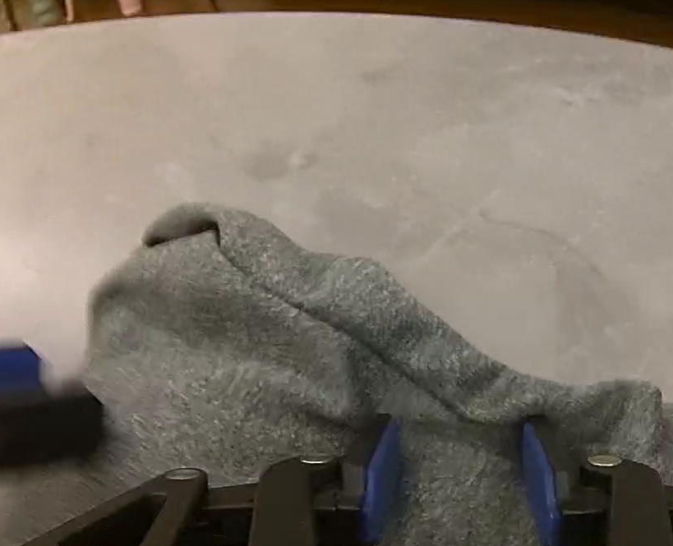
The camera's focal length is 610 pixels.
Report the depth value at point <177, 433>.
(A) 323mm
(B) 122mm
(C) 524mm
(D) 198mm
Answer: (B)
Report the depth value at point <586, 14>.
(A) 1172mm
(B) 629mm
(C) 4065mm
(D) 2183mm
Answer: (A)
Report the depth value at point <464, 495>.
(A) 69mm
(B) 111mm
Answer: (B)
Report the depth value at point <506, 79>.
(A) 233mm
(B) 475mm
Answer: (A)
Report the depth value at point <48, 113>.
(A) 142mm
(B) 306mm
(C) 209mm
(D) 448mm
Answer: (B)
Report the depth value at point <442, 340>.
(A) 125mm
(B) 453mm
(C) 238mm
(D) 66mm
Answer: (A)
